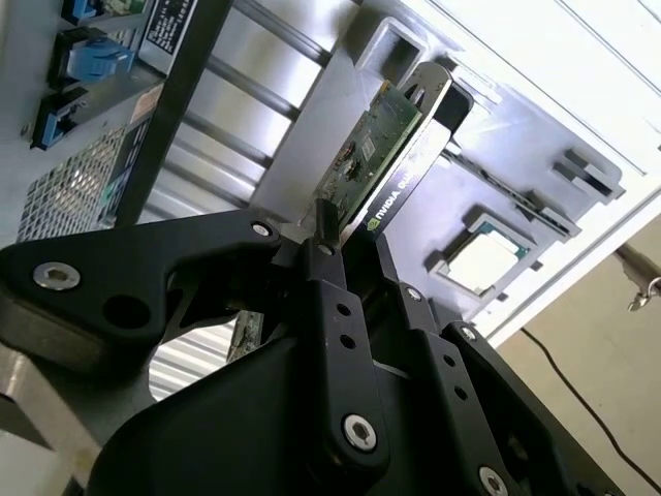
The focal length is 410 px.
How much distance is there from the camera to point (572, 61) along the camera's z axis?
251 millimetres

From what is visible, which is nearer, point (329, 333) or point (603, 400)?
point (329, 333)

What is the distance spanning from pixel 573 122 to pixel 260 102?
0.680 ft

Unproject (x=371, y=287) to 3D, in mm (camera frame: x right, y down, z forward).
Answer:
(13, 13, 131)

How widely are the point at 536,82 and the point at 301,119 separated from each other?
0.152 meters

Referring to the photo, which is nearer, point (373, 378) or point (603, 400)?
point (373, 378)

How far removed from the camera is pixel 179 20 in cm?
22.2

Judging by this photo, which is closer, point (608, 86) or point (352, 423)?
point (352, 423)

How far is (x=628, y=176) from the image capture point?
29.3cm

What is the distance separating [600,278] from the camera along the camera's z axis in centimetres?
138.9

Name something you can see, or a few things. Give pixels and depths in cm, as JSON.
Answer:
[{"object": "card", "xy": [374, 157], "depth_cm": 13.6}]

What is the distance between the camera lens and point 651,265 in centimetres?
46.0

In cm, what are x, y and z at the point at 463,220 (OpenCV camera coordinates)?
(10.0, -2.0, 30.4)

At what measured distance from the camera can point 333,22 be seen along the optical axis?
0.239 meters

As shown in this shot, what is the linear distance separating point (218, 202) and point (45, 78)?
191 mm

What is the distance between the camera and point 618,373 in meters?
1.656

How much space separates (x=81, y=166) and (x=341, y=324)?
15.4cm

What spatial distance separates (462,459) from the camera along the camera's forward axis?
0.216ft
